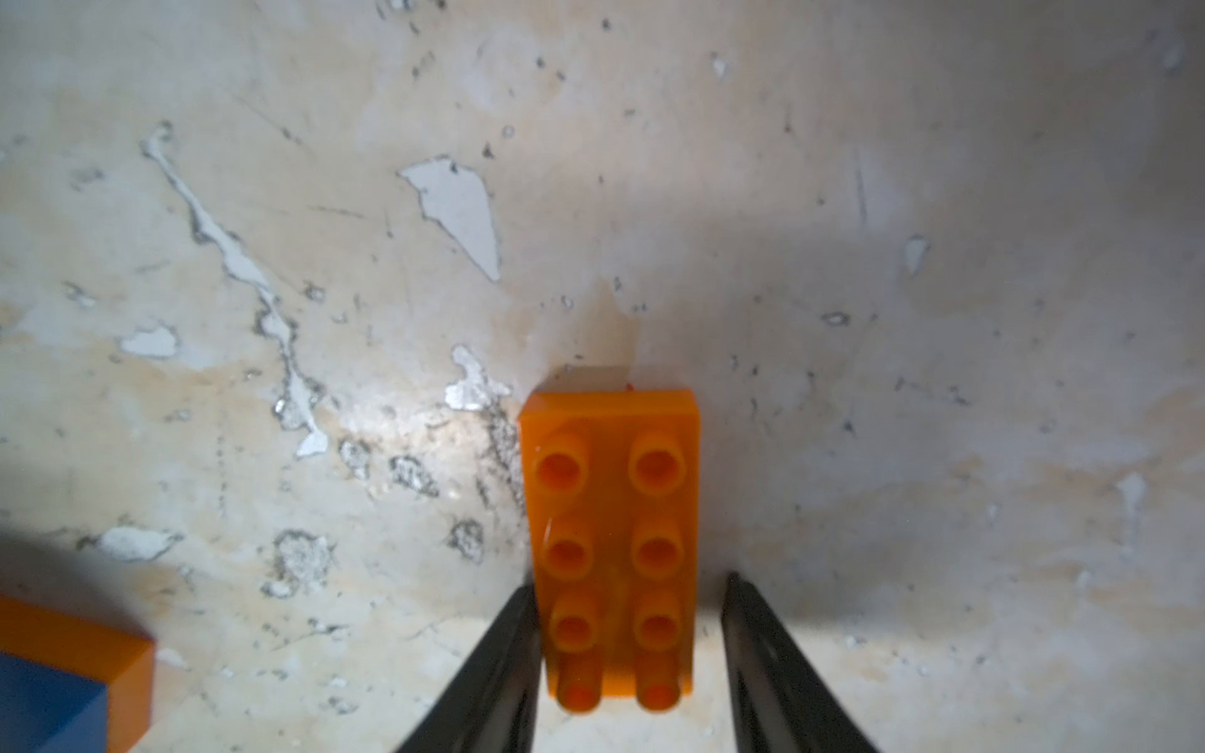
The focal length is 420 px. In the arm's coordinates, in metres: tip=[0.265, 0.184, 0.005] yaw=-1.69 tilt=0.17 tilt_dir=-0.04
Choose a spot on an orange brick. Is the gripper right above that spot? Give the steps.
Orange brick: at (609, 448)
Where the gripper would land: (621, 608)
Error right in the image ≈ -0.002 m
Error up in the image ≈ 0.043 m
Image right, in the arm's axes = (cos(yaw), sin(yaw)) = (cos(-1.69), sin(-1.69)) = (-0.119, -0.993)
Image up, in the arm's axes = (-sin(yaw), cos(yaw)) = (0.993, -0.119)
Move = error right * image right + error up * image up = -0.002 * (-0.119, -0.993) + 0.043 * (0.993, -0.119) = (0.043, -0.003) m
Goal = tip + move = (0.265, 0.184) + (0.043, -0.003) = (0.308, 0.181) m
Length of the move = sqrt(0.043^2 + (-0.003)^2) = 0.043 m
Lined up (within 0.02 m)? 0.043 >= 0.02, so no
